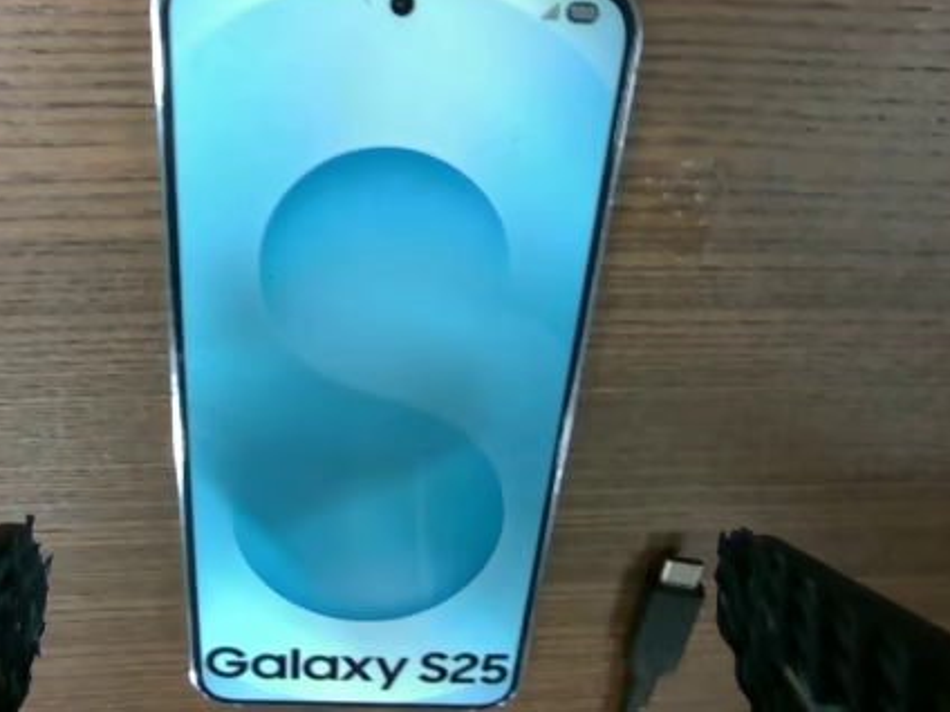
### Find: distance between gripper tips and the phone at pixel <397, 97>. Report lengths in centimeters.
6.7 cm

